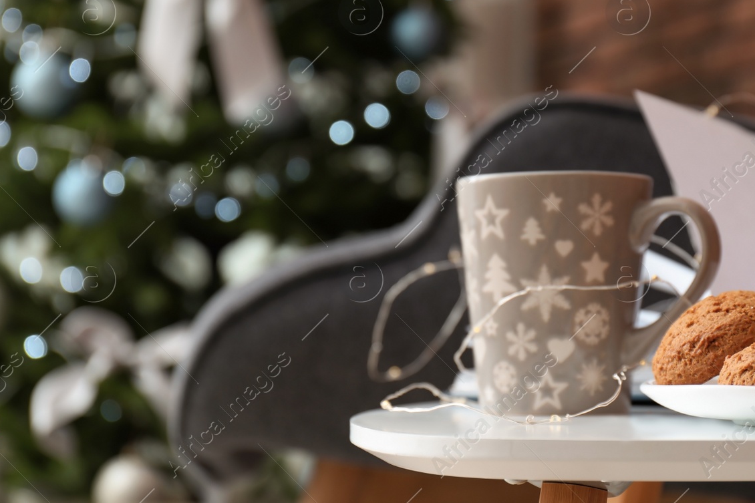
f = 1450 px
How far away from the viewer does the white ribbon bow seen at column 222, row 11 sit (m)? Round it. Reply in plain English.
The white ribbon bow seen at column 222, row 11 has a depth from the camera of 1.53 m.
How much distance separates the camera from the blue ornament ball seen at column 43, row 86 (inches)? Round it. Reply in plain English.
From the lens, the blue ornament ball seen at column 43, row 86 is about 61 in away.
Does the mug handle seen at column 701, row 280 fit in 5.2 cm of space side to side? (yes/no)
Yes
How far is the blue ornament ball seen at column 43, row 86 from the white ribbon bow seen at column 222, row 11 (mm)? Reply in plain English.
From the blue ornament ball seen at column 43, row 86 to the white ribbon bow seen at column 222, row 11 it is 206 mm.
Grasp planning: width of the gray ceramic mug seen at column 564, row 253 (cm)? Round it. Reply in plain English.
Edge to edge, the gray ceramic mug seen at column 564, row 253 spans 10 cm.
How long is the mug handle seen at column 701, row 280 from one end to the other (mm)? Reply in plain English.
The longest visible dimension of the mug handle seen at column 701, row 280 is 70 mm.
